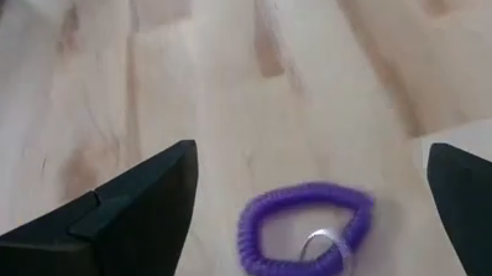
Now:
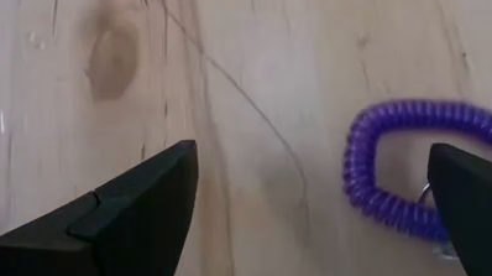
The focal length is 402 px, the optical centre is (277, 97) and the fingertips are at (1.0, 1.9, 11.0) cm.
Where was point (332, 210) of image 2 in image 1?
out of view
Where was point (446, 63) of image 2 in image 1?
[311, 165]
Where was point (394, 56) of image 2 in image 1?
[274, 163]
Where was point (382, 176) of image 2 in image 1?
[268, 249]
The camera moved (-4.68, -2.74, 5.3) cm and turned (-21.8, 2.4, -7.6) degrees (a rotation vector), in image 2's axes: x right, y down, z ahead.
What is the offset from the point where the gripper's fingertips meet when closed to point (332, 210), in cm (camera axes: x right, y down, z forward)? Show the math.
In image 1: out of view, so can't triangulate
Depth by eye ≈ 11.9 cm
Right of the camera = (x − centre x) × depth / focal length = (332 − 277) × 11.9 / 402 = 1.6 cm
Down from the camera = (y − centre y) × depth / focal length = (210 − 97) × 11.9 / 402 = 3.3 cm
From the fingertips = (right, down, depth) − fingertips = (1.6, 3.3, 11.9) − (1.0, 1.9, 11.0) = (0.6, 1.4, 0.9) cm
Is that point where the fingertips would close? maybe
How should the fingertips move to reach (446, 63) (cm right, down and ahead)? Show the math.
In image 1: (311, 165)
Lens distortion: small
Corrected for the turn = (311, 165) rotated by (21.8, -2.4, 7.6) degrees = (295, 13)
Disparity in x = 295 − 446 = -151 px
Pixels from centre = 295 − 277 = 18 px
Depth = (focal length × move right − pixels from centre × move ahead) / disparity = (402 × (-4.68) − 18 × 5.3) / (-151) = (-1881.36 − 95.4) / (-151) = -1976.76 / (-151) = 13.1 cm
Right of the camera = (x − centre x) × depth / focal length = (446 − 277) × 13.1 / 402 = 5.5 cm
Down from the camera = (y − centre y) × depth / focal length = (63 − 97) × 13.1 / 402 = -1.1 cm
From the fingertips = (right, down, depth) − fingertips = (5.5, -1.1, 13.1) − (1.0, 1.9, 11.0) = (4.5, -3.0, 2.1) cm
Is that point where the fingertips would close? no
